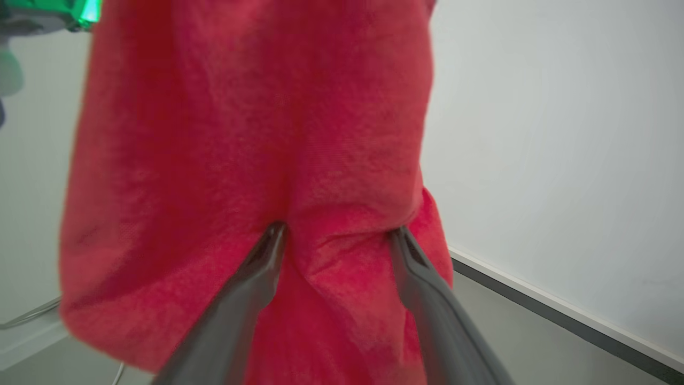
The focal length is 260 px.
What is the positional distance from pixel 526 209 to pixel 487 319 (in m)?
0.28

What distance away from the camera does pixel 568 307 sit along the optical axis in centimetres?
56.0

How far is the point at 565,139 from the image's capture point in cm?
45.0

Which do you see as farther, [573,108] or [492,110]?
[492,110]

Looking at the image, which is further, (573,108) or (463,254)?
(463,254)

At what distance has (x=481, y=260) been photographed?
0.69 meters

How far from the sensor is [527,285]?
613 millimetres

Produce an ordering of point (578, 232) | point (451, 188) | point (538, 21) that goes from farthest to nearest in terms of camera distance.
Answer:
point (451, 188)
point (578, 232)
point (538, 21)

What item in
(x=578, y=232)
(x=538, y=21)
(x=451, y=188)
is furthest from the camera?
(x=451, y=188)

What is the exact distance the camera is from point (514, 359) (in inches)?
20.86

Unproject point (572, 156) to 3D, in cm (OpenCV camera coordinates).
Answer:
(42.4, -10.4, 45.3)

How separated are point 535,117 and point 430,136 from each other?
8.66 inches

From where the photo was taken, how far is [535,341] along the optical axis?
0.56 m

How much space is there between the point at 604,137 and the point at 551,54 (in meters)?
0.17

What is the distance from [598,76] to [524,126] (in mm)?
127

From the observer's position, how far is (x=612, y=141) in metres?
0.40

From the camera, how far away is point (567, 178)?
473mm

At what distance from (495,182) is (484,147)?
0.08 metres

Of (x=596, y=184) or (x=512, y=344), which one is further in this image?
(x=512, y=344)

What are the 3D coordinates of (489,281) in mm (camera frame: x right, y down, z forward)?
(405, 182, 689)

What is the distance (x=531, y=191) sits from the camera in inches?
20.85

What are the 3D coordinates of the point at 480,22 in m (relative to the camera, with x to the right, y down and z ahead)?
(0.263, -0.358, 0.465)

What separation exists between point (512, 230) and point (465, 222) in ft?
0.37
